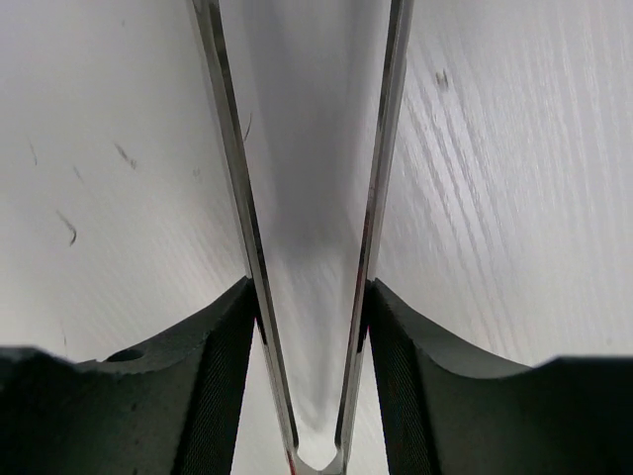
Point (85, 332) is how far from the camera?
173 mm

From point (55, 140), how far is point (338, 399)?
163 mm

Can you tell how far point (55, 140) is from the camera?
136 mm

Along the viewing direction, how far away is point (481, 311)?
166 mm

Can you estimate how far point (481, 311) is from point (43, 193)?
182 mm

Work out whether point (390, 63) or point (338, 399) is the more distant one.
Point (338, 399)

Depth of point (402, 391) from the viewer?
87 mm

